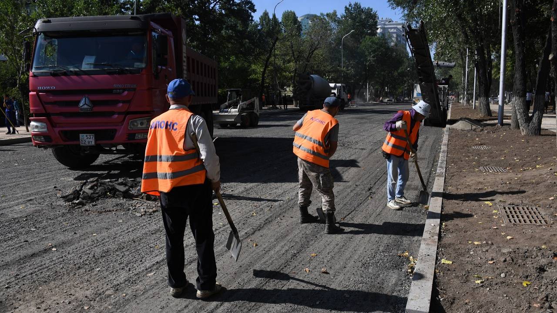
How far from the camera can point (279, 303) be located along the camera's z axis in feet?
12.5

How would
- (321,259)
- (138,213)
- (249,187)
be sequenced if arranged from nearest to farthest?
(321,259)
(138,213)
(249,187)

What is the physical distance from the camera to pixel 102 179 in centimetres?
884

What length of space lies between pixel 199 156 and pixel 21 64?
59.7 ft

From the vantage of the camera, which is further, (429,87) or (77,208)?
(429,87)

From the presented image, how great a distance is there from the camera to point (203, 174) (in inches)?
148

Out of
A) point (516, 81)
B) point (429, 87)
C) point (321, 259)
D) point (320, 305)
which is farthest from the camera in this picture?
point (429, 87)

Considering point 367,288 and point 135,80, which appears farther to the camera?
point 135,80

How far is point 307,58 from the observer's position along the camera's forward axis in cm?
4541

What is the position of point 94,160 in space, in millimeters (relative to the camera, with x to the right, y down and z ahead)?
(-4253, 86, 10477)

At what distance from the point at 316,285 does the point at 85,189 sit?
15.5ft

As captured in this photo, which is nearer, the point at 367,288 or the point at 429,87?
the point at 367,288

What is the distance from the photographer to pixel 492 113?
33000 millimetres

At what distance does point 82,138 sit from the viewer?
8.37 metres

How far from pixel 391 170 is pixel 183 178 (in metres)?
3.94

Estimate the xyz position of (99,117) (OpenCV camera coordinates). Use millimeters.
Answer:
(-3302, -726, 8352)

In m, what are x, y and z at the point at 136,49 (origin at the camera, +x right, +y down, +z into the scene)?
(-2.65, -1.99, 8.44)

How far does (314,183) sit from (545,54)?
1397 cm

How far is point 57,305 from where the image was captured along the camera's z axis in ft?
12.2

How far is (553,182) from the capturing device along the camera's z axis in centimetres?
752

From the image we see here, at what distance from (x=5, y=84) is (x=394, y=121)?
889 inches

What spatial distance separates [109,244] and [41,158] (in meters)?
7.68

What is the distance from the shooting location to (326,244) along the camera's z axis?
5.27 m
